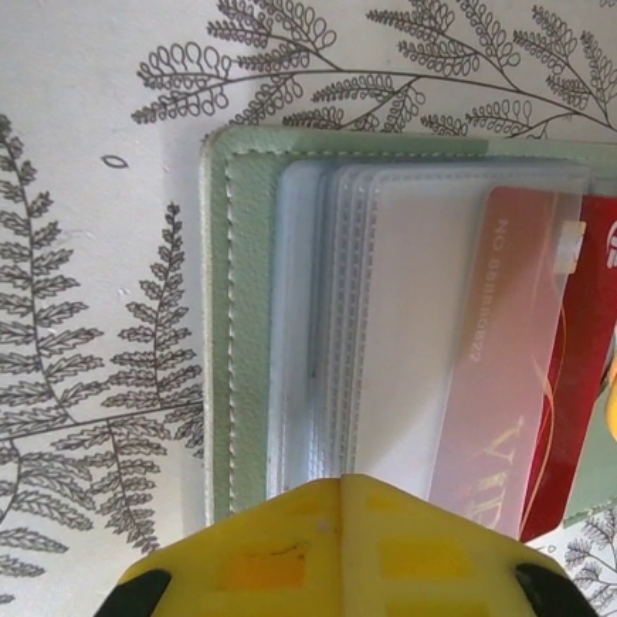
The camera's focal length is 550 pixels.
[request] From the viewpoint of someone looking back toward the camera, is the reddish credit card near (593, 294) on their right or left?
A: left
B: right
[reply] A
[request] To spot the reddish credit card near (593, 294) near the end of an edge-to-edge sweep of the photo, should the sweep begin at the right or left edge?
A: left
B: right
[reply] A
